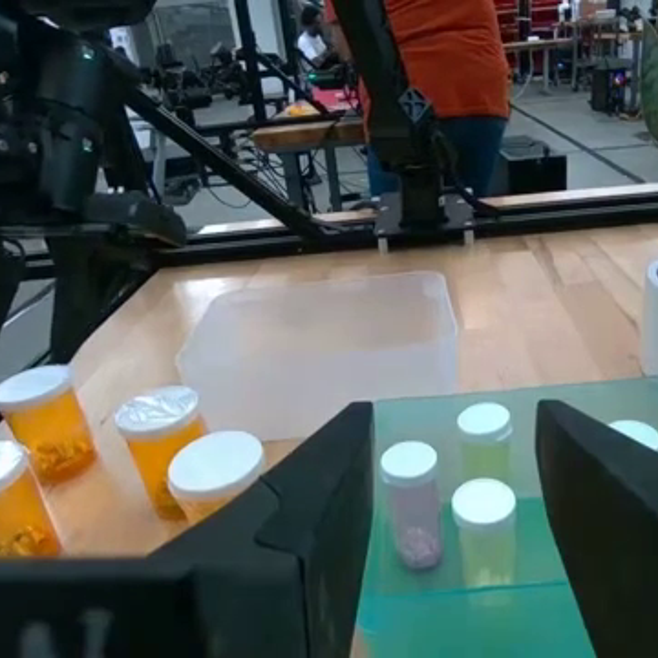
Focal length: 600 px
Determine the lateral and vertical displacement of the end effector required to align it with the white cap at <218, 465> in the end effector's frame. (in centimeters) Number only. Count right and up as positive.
-9.7, -9.8
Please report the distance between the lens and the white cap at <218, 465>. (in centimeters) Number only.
27.3
